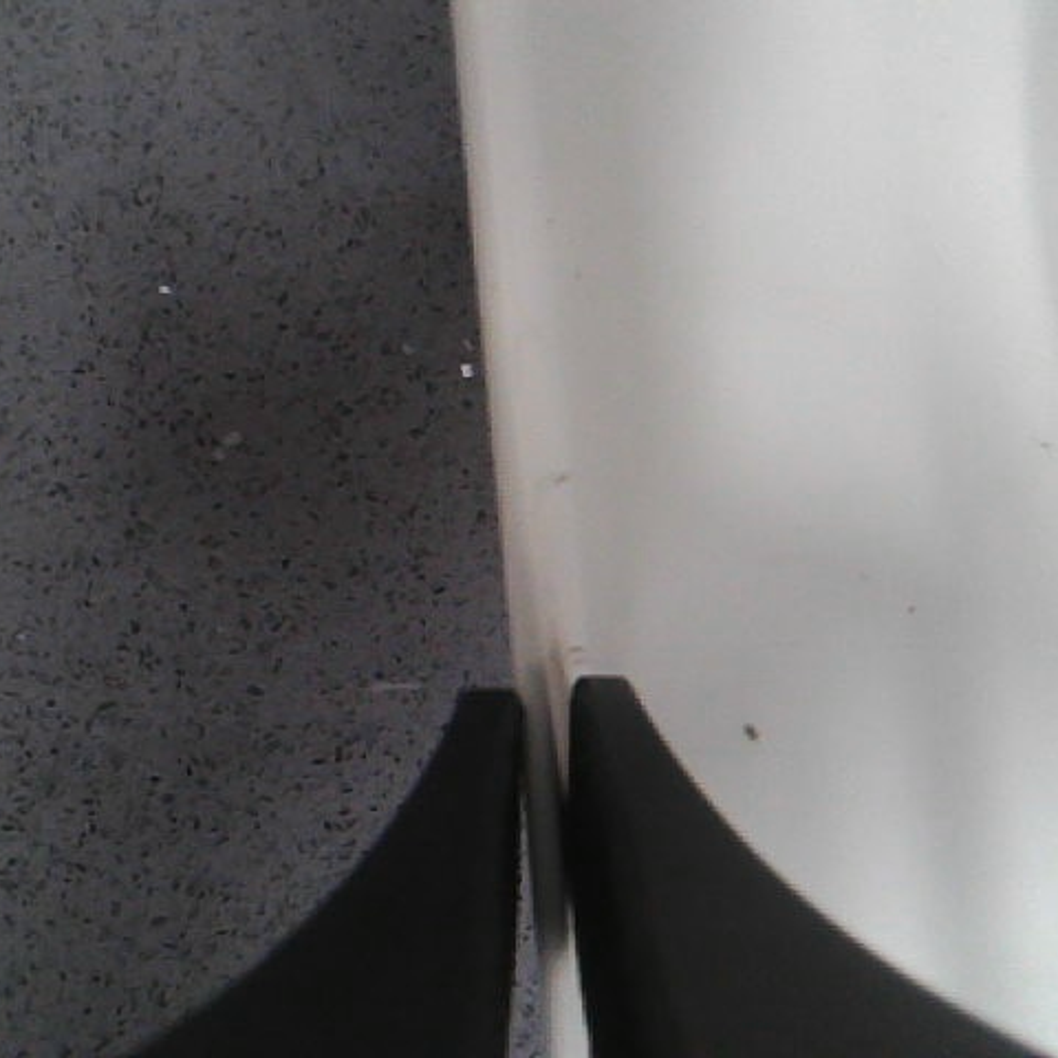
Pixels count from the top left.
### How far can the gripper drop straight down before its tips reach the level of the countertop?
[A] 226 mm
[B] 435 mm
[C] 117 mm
C

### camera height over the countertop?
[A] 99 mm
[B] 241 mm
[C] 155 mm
B

